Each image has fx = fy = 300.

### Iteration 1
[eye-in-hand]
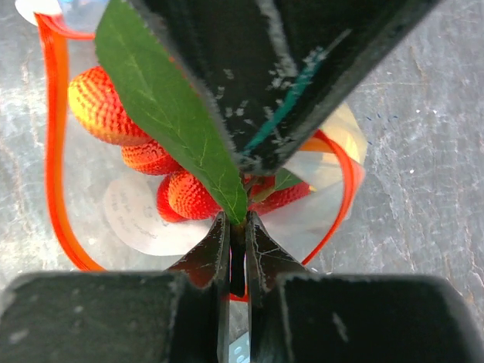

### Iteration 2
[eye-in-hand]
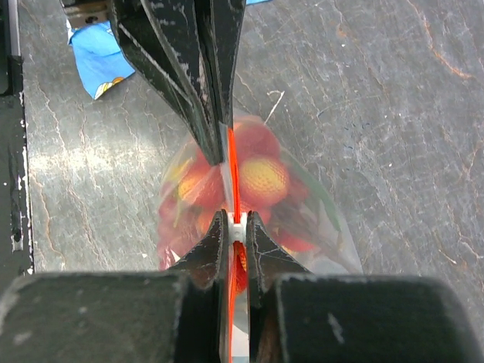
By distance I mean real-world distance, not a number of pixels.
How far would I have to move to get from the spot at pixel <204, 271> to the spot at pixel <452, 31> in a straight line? about 0.589 meters
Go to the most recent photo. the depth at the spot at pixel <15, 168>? about 0.354 meters
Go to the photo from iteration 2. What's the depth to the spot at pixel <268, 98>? about 0.414 meters
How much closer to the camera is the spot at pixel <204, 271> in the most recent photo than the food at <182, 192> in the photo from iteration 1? 0.097 meters
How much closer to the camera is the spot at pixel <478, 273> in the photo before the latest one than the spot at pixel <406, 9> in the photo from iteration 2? 0.094 meters
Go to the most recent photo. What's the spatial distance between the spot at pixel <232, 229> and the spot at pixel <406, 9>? about 0.524 meters
